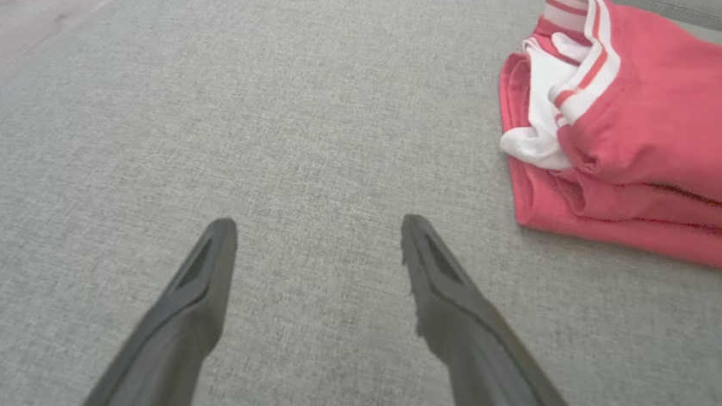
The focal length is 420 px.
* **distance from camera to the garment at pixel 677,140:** 16.4cm.
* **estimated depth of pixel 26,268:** 14.3cm.
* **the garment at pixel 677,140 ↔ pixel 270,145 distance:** 16.2cm.
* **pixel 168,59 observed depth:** 22.8cm.
